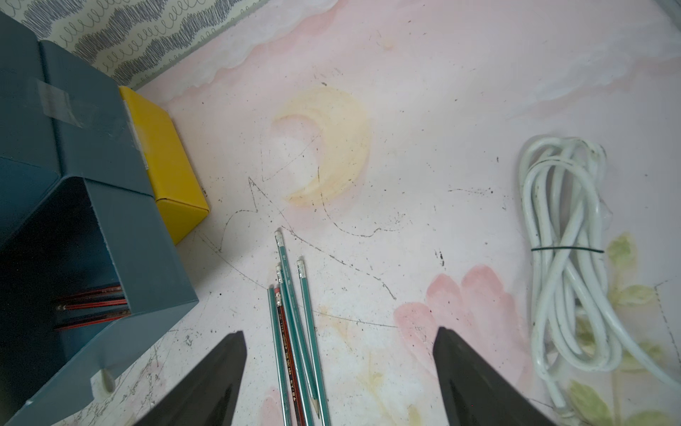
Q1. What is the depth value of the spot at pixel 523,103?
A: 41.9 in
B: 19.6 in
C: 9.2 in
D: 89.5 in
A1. C: 9.2 in

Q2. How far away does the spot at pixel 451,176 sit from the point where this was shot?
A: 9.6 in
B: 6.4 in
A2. A: 9.6 in

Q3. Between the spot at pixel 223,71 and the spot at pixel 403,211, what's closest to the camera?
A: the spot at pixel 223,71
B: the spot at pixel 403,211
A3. B: the spot at pixel 403,211

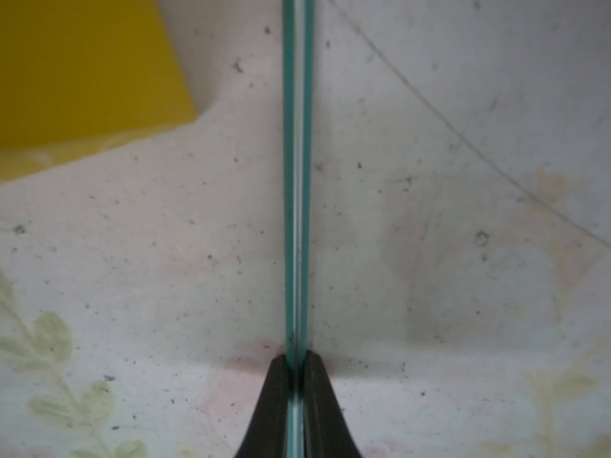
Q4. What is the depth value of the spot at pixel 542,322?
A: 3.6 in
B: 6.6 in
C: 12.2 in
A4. A: 3.6 in

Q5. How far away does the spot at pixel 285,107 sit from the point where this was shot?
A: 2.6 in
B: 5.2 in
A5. A: 2.6 in

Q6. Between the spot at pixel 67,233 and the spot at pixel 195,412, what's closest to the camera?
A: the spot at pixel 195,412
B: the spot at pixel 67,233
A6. B: the spot at pixel 67,233

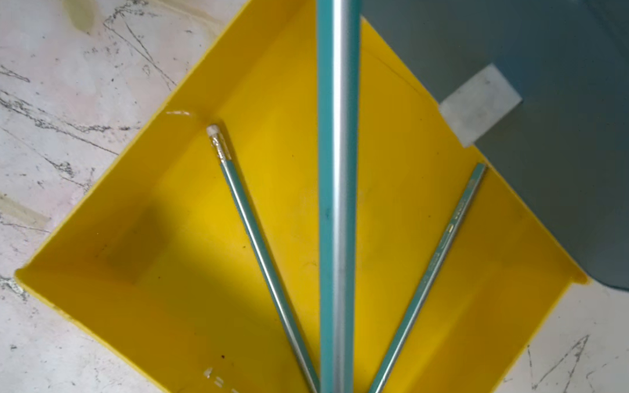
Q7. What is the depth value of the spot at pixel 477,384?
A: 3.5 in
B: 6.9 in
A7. B: 6.9 in

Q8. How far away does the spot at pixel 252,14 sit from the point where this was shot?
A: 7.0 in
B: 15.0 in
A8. A: 7.0 in

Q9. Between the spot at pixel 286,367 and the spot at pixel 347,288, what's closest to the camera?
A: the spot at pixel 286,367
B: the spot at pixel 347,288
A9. B: the spot at pixel 347,288

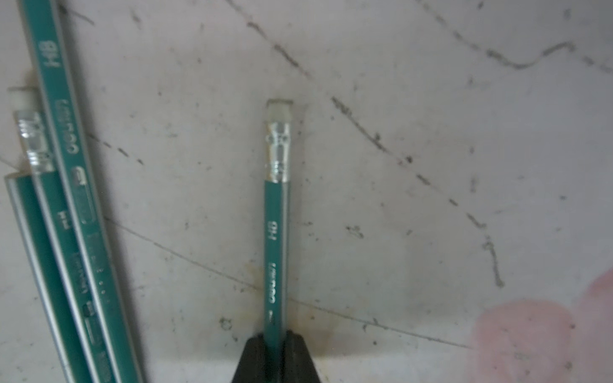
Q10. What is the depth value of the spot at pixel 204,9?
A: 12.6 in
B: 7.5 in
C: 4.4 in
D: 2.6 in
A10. D: 2.6 in

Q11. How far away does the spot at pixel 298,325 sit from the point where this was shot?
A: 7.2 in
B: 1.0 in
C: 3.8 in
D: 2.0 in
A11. C: 3.8 in

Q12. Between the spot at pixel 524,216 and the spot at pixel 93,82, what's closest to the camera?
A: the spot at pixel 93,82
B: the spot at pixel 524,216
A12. A: the spot at pixel 93,82

